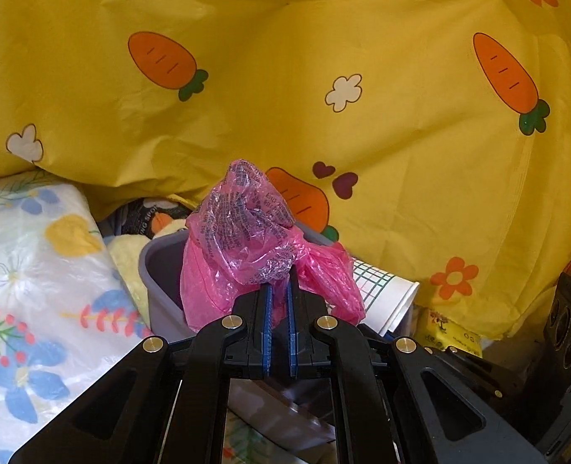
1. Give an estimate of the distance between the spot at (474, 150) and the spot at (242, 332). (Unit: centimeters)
38.2
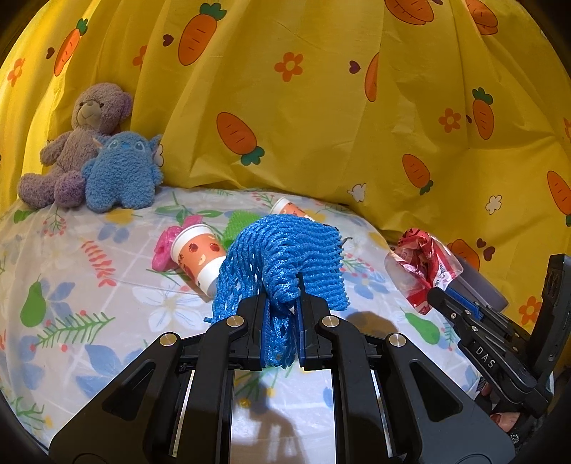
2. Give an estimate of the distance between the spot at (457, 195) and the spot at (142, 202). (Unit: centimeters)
91.9
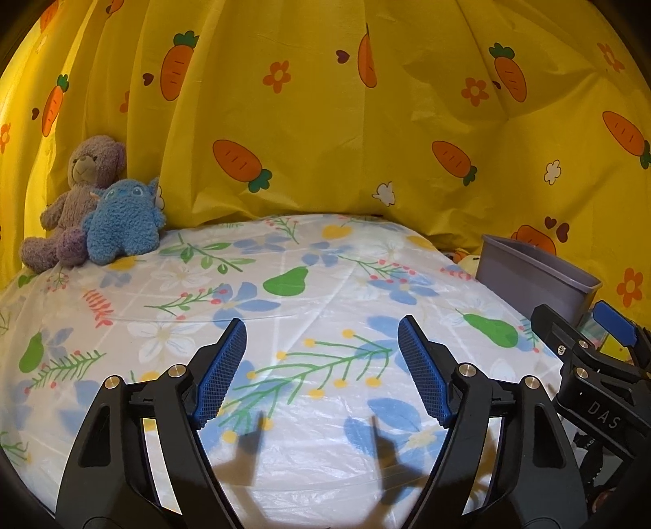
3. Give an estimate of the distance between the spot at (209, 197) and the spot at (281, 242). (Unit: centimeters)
20.1
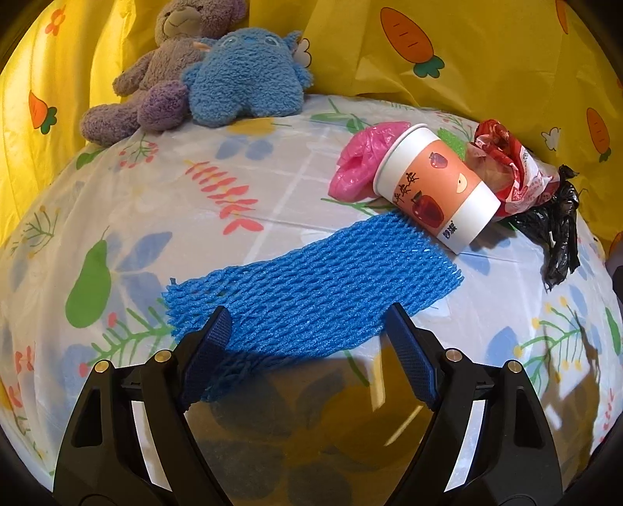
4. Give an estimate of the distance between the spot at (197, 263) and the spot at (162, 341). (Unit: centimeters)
5.7
